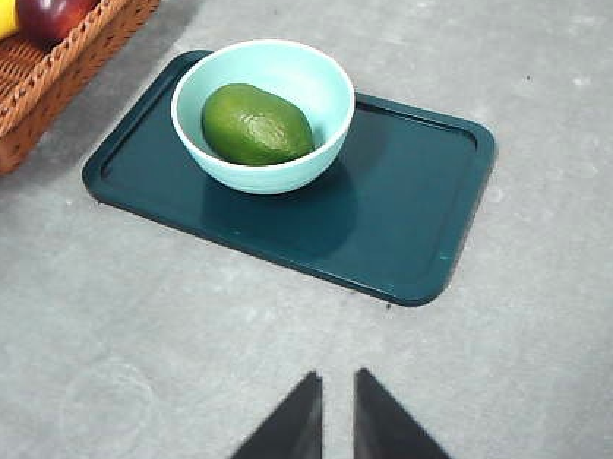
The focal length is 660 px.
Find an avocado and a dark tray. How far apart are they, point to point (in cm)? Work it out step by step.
Avocado: at (256, 124), depth ~ 43.7 cm
Dark tray: at (382, 222), depth ~ 44.4 cm
Offset across the image ~ 10.6 cm
Depth offset = 44.4 - 43.7 = 0.7 cm
Straight-line distance = sqrt(offset across the image**2 + depth offset**2) = sqrt(10.6**2 + 0.7**2) = 10.6 cm
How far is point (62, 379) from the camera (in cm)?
38.7
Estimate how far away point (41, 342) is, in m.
0.402
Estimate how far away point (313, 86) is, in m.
0.474
